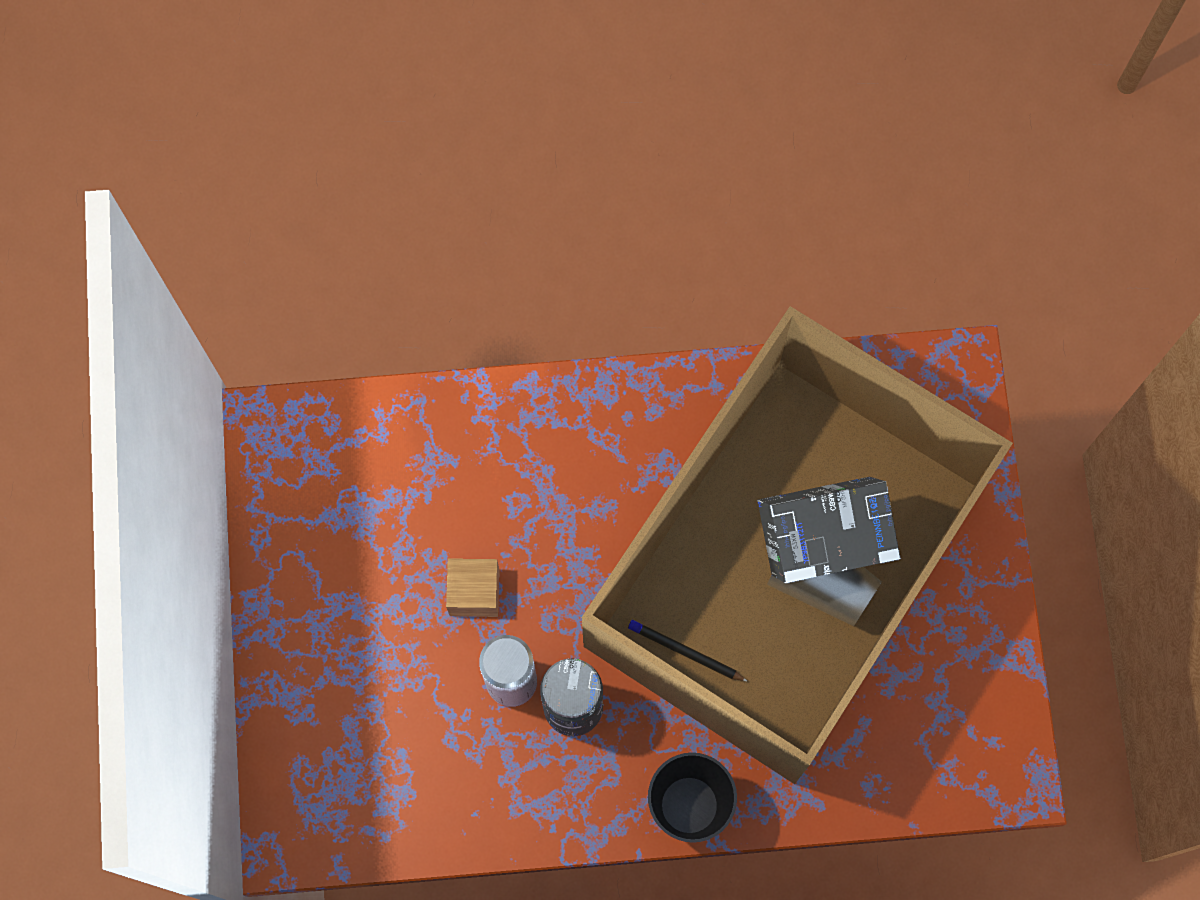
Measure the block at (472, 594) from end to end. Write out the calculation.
Physical size: about 5.9 cm
Endpoints: (472, 559), (472, 616)
Apparent size = 616 - 559 = 57 px
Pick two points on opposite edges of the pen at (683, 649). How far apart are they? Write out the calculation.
Physical size: about 13.4 cm
Endpoints: (630, 624), (746, 680)
Apparent size = sqrt((746 - 630)^2 + (680 - 624)^2) = 129 px
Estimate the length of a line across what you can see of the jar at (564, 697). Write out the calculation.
Physical size: about 5.9 cm
Endpoints: (541, 697), (602, 697)
Apparent size = 602 - 541 = 61 px
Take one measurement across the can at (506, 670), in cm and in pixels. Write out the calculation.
Physical size: about 5.0 cm
Endpoints: (484, 678), (533, 662)
Apparent size = sqrt((533 - 484)^2 + (678 - 662)^2) = 52 px
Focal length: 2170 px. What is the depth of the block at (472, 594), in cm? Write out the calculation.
Depth = focal length * physical size / apparent size = 2170 * 5.9 / 57 = 224.6 cm
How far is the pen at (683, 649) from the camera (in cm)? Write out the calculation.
Depth = focal length * physical size / apparent size = 2170 * 13.4 / 129 = 225.4 cm
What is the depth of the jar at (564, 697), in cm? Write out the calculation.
Depth = focal length * physical size / apparent size = 2170 * 5.9 / 61 = 209.9 cm
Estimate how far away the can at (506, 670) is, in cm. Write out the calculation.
Depth = focal length * physical size / apparent size = 2170 * 5.0 / 52 = 208.7 cm
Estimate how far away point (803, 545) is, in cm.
214.2
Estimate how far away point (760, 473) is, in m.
2.313
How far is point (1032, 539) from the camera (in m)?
2.984
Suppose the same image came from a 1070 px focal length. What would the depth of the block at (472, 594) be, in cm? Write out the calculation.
Depth = focal length * physical size / apparent size = 1070 * 5.9 / 57 = 110.8 cm
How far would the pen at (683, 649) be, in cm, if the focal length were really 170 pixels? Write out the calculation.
Depth = focal length * physical size / apparent size = 170 * 13.4 / 129 = 17.7 cm
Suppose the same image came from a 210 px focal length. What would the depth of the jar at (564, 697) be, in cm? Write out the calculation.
Depth = focal length * physical size / apparent size = 210 * 5.9 / 61 = 20.3 cm
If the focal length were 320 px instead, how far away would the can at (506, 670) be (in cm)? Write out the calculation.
Depth = focal length * physical size / apparent size = 320 * 5.0 / 52 = 30.8 cm
